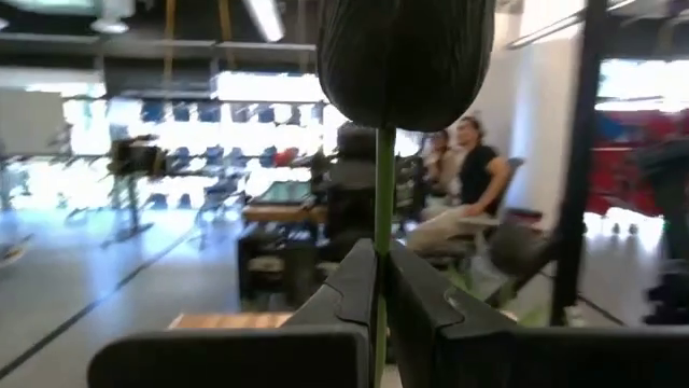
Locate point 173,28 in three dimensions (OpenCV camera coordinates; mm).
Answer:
(-1986, -1925, 3937)

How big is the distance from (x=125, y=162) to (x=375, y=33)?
4.446 m

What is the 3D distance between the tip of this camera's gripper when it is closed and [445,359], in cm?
5.5

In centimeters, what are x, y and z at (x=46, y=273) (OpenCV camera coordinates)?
(-262.7, 65.9, 300.6)

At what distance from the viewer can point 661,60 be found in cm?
407.0

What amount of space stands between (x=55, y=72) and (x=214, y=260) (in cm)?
297.3

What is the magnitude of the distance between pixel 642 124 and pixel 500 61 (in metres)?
1.730

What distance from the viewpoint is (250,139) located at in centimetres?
414.1

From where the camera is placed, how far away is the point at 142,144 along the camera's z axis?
3.786 metres

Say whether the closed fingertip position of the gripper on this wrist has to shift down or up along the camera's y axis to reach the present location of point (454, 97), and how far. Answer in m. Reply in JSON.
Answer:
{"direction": "up", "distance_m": 0.043}

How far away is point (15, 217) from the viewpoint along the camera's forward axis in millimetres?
4228

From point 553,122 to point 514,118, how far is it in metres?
0.495

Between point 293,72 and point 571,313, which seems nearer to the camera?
point 571,313

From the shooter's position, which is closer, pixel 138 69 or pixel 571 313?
pixel 571 313

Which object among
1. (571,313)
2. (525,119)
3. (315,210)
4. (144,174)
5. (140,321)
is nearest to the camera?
(571,313)

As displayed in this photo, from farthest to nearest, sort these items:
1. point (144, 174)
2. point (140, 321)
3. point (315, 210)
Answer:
point (144, 174) > point (140, 321) > point (315, 210)

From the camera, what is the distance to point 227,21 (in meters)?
3.932

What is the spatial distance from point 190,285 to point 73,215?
266.3 centimetres

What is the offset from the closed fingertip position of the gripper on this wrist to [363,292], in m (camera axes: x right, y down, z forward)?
(-0.007, 0.000, -0.039)

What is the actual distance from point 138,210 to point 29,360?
272.2cm

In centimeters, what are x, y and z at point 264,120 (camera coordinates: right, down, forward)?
(-98.7, -91.1, 410.9)

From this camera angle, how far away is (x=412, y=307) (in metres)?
0.072

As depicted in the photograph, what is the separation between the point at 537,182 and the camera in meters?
4.380

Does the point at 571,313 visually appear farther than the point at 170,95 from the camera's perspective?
No

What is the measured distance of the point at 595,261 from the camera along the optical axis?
343.7 cm

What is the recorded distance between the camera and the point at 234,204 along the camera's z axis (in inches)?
166.45

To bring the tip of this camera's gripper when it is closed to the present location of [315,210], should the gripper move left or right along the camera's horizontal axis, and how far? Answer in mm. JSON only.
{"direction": "left", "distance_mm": 185}
